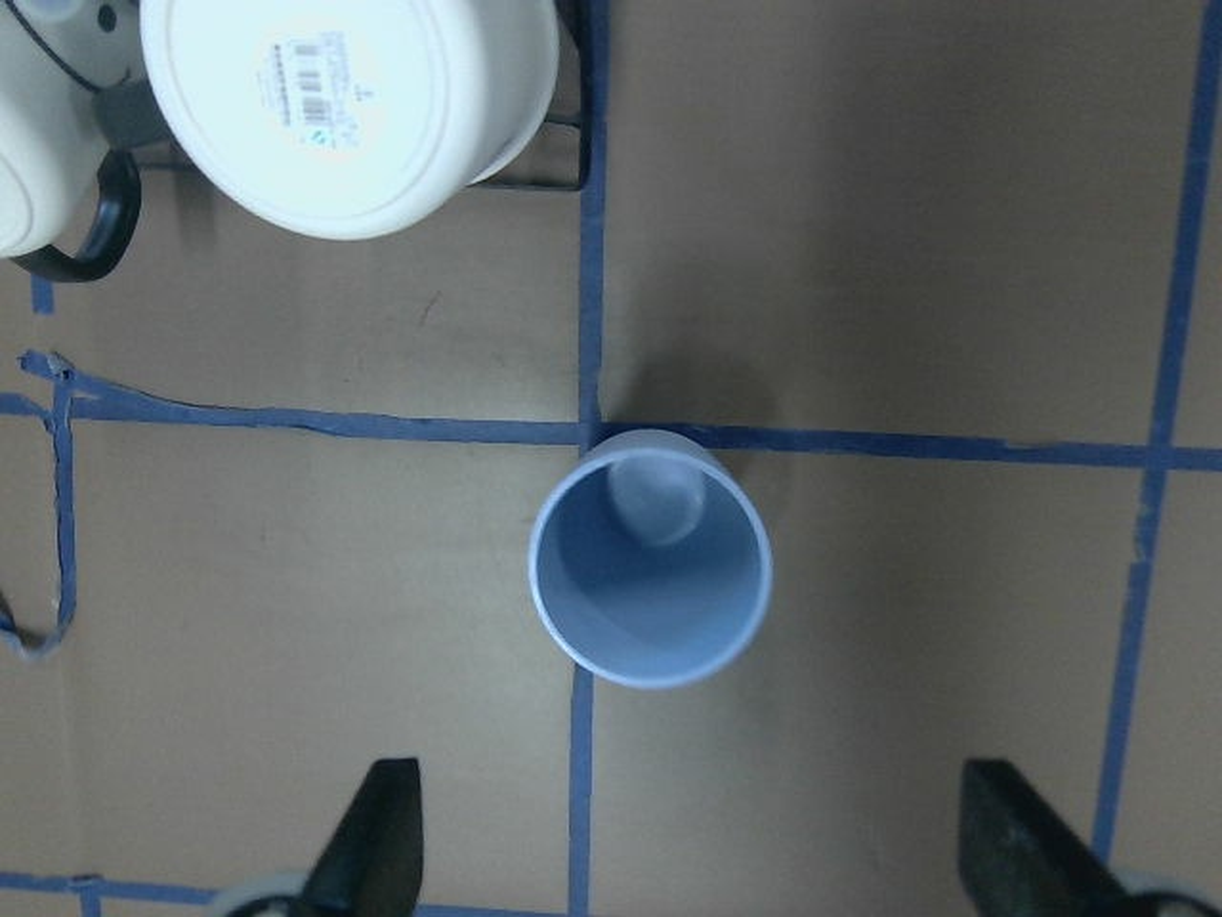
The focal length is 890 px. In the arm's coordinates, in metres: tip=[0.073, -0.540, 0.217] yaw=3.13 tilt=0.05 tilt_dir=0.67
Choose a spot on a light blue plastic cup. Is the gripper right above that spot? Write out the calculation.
Light blue plastic cup: at (650, 579)
Going straight down, the gripper lands at: (667, 519)
Offset right in the picture: about -0.008 m
Offset up in the picture: about -0.021 m
Picture right, in the arm's axes = (cos(yaw), sin(yaw)) = (cos(3.13), sin(3.13)) = (-1.000, 0.012)
Picture up, in the arm's axes = (-sin(yaw), cos(yaw)) = (-0.012, -1.000)
Move = offset right * picture right + offset up * picture up = -0.008 * (-1.000, 0.012) + (-0.021) * (-0.012, -1.000) = (0.008, 0.021) m
Goal = tip + move = (0.073, -0.540) + (0.008, 0.021) = (0.081, -0.519) m
Length of the move = sqrt(0.008^2 + 0.021^2) = 0.022 m
Lined up (within 0.02 m)? 0.022 >= 0.02, so no
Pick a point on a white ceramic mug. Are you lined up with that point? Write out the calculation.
White ceramic mug: at (346, 106)
Going straight down, the gripper lands at: (667, 519)
Offset right in the picture: about -0.078 m
Offset up in the picture: about 0.135 m
Picture right, in the arm's axes = (cos(yaw), sin(yaw)) = (cos(3.13), sin(3.13)) = (-1.000, 0.012)
Picture up, in the arm's axes = (-sin(yaw), cos(yaw)) = (-0.012, -1.000)
Move = offset right * picture right + offset up * picture up = -0.078 * (-1.000, 0.012) + 0.135 * (-0.012, -1.000) = (0.076, -0.136) m
Goal = tip + move = (0.073, -0.540) + (0.076, -0.136) = (0.149, -0.676) m
Length of the move = sqrt(0.076^2 + (-0.136)^2) = 0.156 m
Lined up (within 0.02 m)? 0.156 >= 0.02, so no
